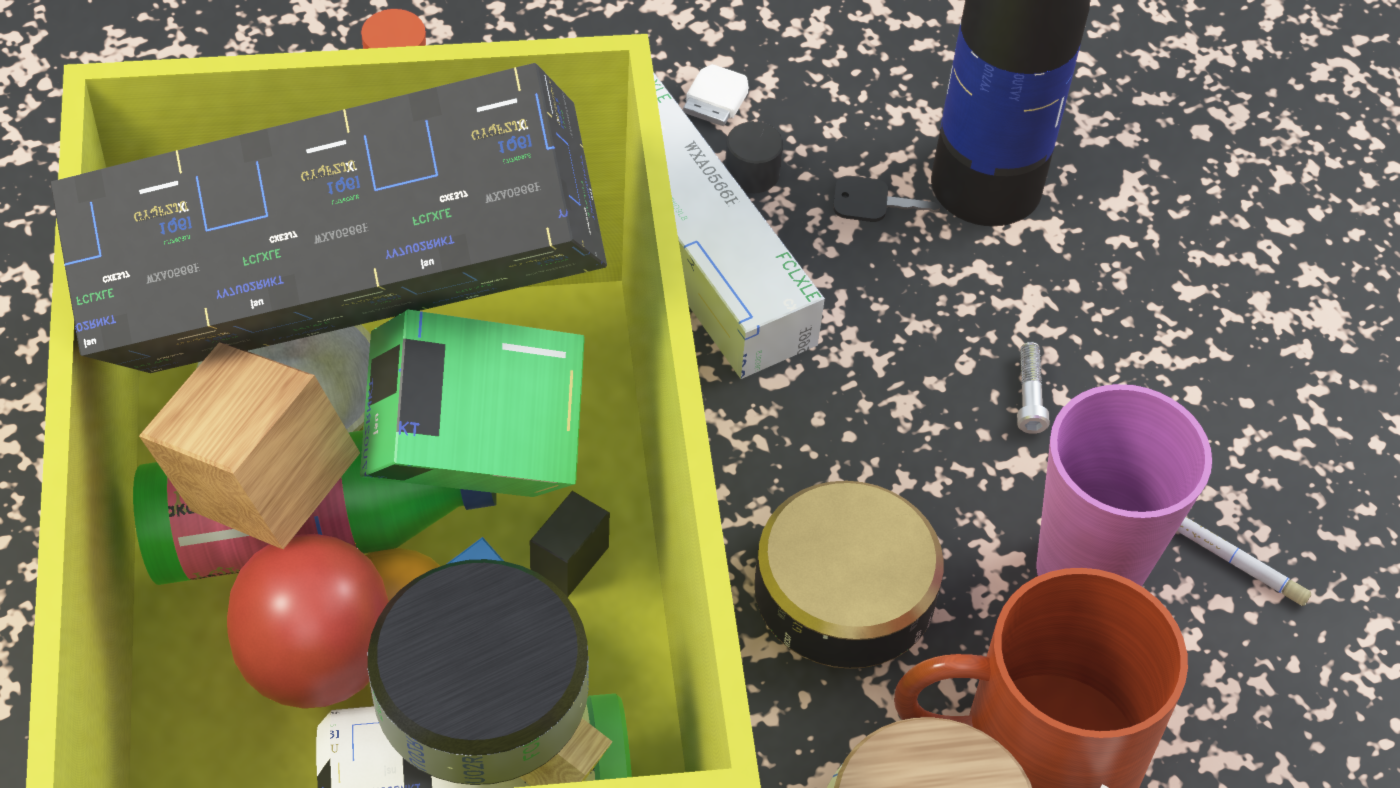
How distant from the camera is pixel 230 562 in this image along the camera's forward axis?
39.75 inches

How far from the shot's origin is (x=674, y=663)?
3.409ft

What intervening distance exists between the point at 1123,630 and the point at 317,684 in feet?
1.14

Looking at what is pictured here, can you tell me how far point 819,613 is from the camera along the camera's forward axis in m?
1.04

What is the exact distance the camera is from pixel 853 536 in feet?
3.48

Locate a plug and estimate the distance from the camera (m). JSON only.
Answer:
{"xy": [716, 94], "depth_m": 1.255}

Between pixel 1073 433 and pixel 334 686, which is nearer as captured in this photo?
pixel 334 686

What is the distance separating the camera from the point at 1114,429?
1055mm

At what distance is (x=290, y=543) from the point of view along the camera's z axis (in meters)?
0.95

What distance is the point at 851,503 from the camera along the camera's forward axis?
3.517 ft

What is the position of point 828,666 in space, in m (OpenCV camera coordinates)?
(0.059, 0.125, 1.061)

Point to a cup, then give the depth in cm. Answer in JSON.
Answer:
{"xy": [1122, 471], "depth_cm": 107.5}

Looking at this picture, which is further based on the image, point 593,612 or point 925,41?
point 925,41

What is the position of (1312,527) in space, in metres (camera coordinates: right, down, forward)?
(0.296, 0.064, 1.119)

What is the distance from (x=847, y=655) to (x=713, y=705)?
0.17m

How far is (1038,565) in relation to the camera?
1.09m

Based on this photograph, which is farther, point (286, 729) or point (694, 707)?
point (286, 729)

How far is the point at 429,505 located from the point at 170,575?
11.7 centimetres
